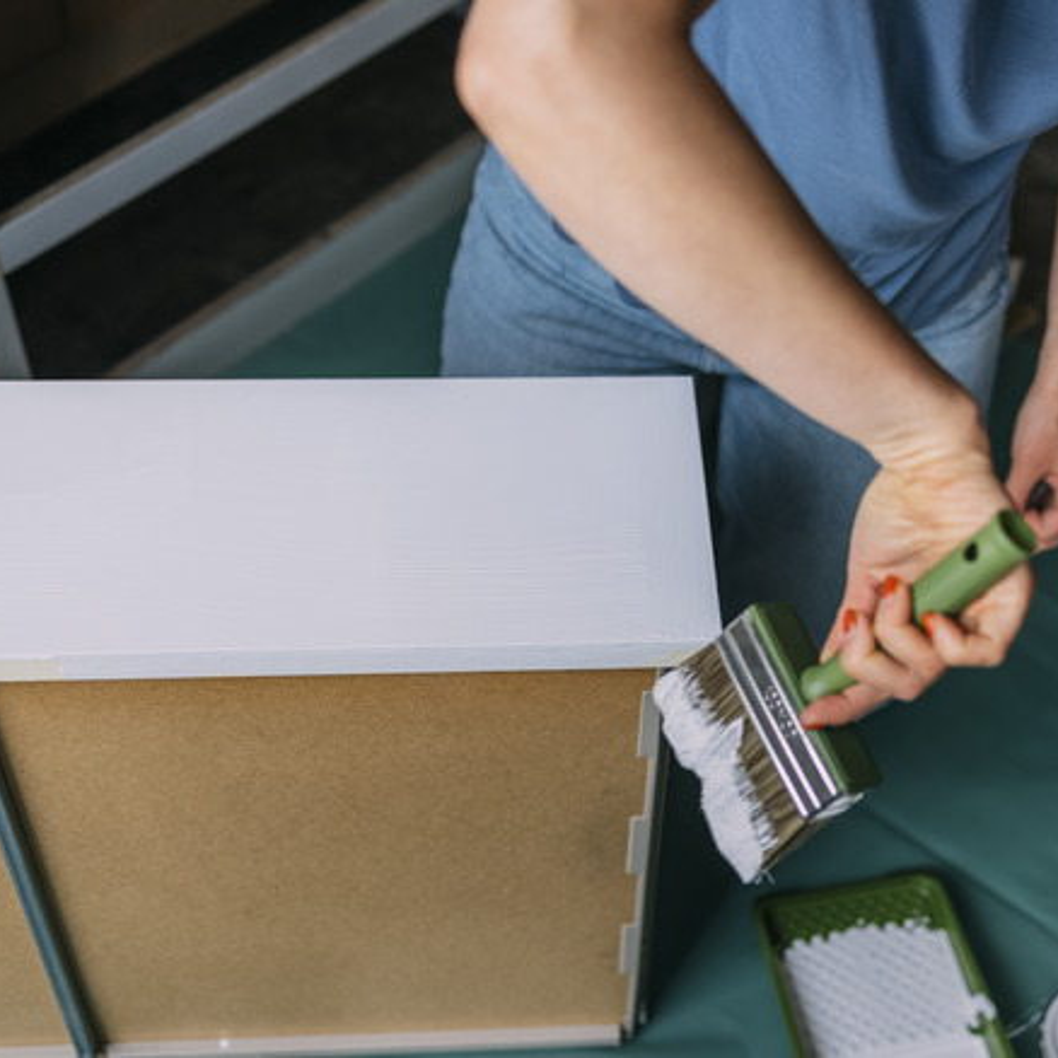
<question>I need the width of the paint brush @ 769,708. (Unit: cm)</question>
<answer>roughly 10.5 cm</answer>
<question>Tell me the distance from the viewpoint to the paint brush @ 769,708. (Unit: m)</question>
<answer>roughly 1.135 m</answer>
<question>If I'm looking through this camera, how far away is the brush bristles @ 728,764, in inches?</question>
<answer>roughly 46.0 in</answer>
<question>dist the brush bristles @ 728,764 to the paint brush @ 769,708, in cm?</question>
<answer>roughly 5.0 cm</answer>
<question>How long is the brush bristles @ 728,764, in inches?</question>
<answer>roughly 4.4 in</answer>
